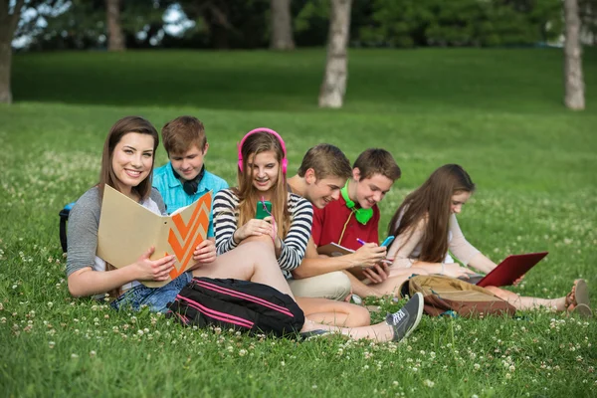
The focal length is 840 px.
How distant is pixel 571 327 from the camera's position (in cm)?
622

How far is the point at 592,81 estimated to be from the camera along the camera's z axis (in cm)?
3741

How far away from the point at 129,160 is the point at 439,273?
363cm

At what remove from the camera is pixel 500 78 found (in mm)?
36938

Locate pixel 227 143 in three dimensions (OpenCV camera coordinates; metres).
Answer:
(-1.66, -1.29, 19.52)

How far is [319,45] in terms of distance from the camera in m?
58.5

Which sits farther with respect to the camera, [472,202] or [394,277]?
[472,202]

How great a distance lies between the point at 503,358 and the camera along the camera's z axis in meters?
5.53

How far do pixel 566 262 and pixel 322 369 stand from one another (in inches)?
260

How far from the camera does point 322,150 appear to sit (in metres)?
6.82

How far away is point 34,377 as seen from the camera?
3799 millimetres

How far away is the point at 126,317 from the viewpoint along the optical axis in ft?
17.6

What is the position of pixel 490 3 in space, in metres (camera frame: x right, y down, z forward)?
(14.03, -14.32, 61.38)

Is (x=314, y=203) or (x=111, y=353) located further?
(x=314, y=203)

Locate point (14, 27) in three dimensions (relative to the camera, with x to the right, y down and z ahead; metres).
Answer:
(-9.33, -5.64, 27.53)

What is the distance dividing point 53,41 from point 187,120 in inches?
1978

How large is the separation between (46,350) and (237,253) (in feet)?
6.15

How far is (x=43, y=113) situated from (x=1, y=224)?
14.5m

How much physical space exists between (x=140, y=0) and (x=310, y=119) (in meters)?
29.5

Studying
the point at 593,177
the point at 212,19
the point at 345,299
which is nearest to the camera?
the point at 345,299

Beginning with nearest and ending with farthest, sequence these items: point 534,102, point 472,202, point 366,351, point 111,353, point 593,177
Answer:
point 111,353 < point 366,351 < point 472,202 < point 593,177 < point 534,102

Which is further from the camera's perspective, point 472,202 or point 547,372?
point 472,202

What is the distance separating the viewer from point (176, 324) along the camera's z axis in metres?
5.29
